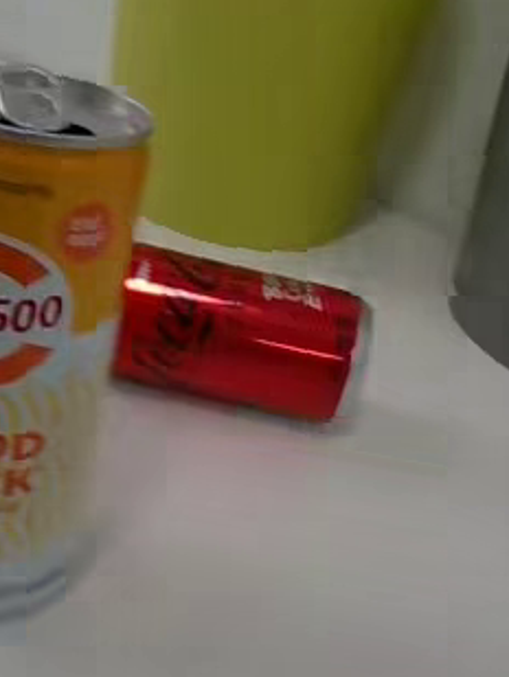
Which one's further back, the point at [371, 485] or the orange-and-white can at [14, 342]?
The point at [371, 485]
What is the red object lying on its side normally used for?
Holding a drink
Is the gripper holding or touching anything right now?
No, the gripper can't be seen holding or touching anything in this view.
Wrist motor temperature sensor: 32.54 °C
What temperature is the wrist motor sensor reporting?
The wrist motor temperature sensor reads 32.54 °C.
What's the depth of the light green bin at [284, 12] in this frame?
0.418 metres
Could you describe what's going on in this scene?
A red can lies on its side on a white surface, partly behind an upright orange-and-white can with a pull tab on top. Behind them is a large yellow-green object, and part of a gray object shows at the right edge. The picture is a little blurry.
